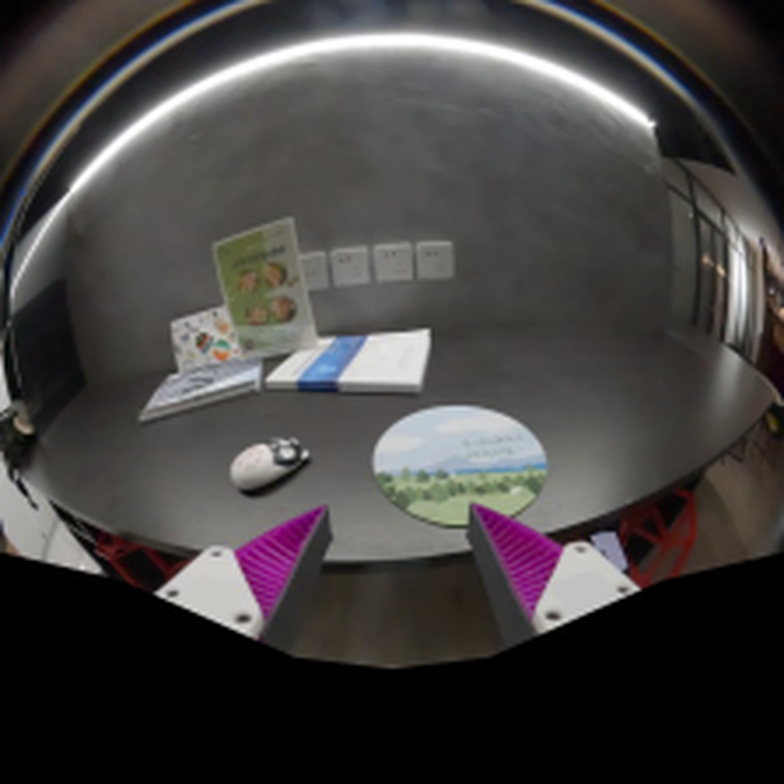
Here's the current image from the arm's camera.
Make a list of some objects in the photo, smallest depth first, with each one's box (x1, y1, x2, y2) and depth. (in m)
white computer mouse: [231, 438, 308, 490]; 0.344 m
round landscape mouse pad: [374, 406, 546, 528]; 0.356 m
white booklet: [266, 329, 430, 392]; 0.587 m
white booklet: [140, 360, 262, 420]; 0.602 m
white wall socket: [301, 252, 329, 290]; 0.688 m
white wall socket: [329, 248, 371, 287]; 0.696 m
white wall socket: [416, 242, 455, 280]; 0.696 m
white wall socket: [374, 242, 413, 284]; 0.697 m
white patterned card: [172, 308, 242, 371]; 0.707 m

